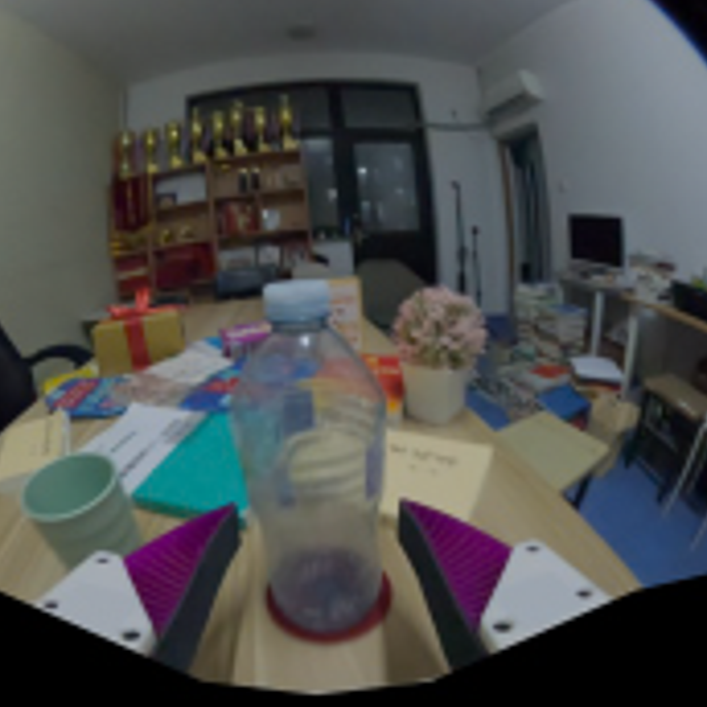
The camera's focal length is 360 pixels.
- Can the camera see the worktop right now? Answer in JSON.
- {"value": true}
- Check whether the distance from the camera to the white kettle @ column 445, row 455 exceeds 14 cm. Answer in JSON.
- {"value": null}
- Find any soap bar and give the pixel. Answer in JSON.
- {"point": null}
